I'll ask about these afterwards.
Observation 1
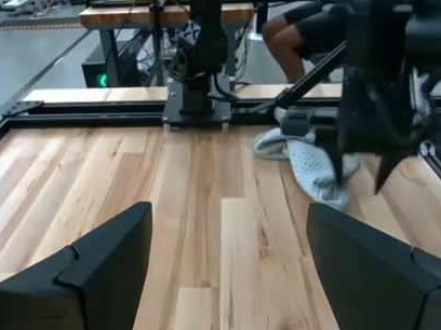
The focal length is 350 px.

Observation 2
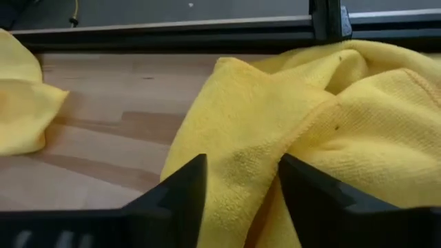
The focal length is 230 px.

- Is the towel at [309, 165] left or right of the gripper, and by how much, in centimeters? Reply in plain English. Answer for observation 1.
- Roughly 13.7cm right.
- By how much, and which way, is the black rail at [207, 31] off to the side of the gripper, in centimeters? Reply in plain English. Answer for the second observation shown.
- Just about 2.8cm left.
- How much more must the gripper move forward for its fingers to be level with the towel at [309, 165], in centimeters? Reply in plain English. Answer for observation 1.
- I'd say 36.6cm.
